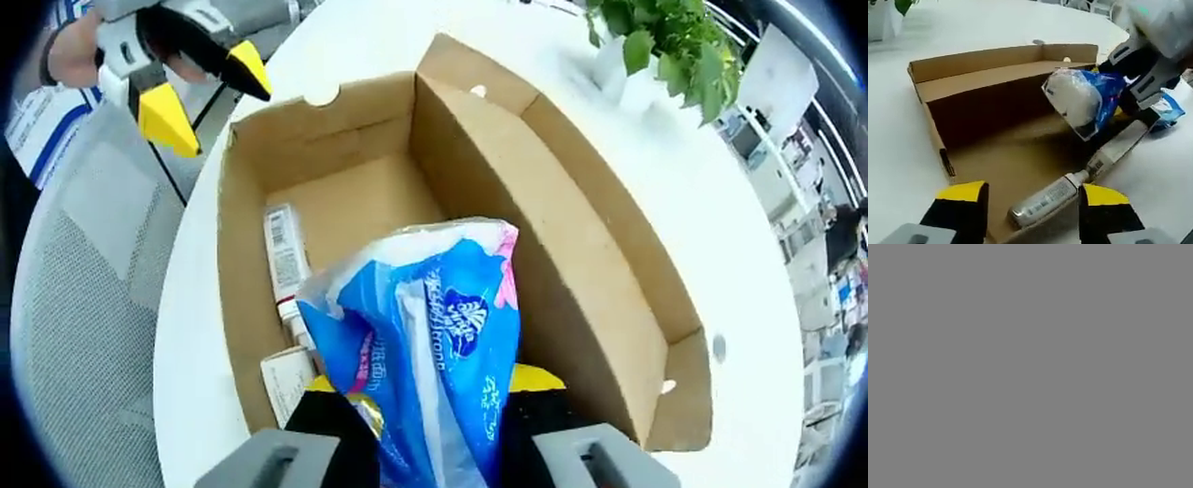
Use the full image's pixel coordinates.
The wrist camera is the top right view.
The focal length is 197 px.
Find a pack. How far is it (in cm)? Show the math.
Pixel: (1081, 98)
Edge pixels: (1067, 69), (1111, 118)
Apparent span = √((1111 − 1067)² + (118 − 69)²) = 66 px
Physical span ≈ 7.7 cm
Distance from the camera = focal length × physical span ÷ apparent span = 197 × 7.7 ÷ 66 = 23.0 cm
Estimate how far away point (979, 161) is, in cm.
23.8
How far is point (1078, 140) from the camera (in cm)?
30.5
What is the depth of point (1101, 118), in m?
0.210
